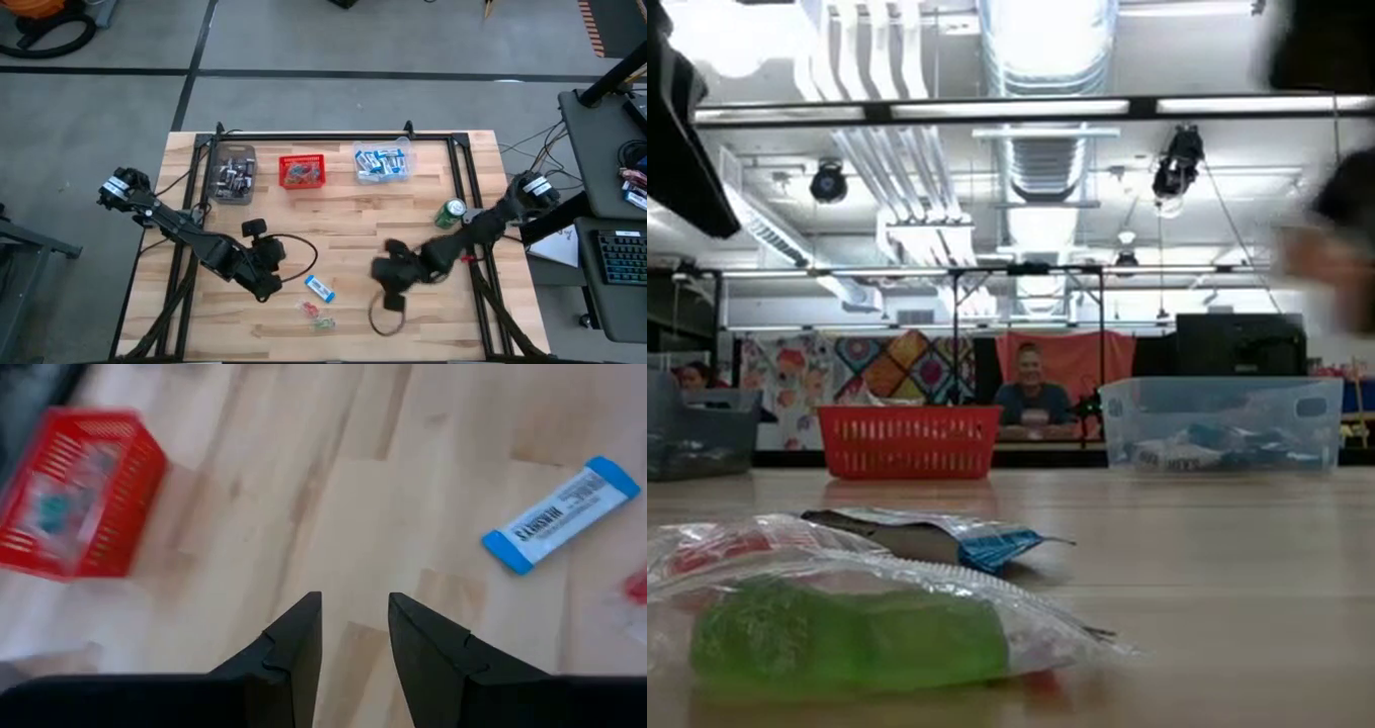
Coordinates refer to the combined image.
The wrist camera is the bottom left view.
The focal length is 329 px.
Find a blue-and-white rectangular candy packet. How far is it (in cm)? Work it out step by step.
Pixel: (559, 513)
Endpoints: (498, 559), (623, 470)
Span in the image = √((623 - 498)² + (559 - 470)²) = 153 px
Real span ≈ 9.5 cm
Distance from the camera = focal length · real span / span in the image = 329 · 9.5 / 153 = 20.4 cm
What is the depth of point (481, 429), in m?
0.246
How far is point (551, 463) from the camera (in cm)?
22.5
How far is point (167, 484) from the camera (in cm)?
31.6
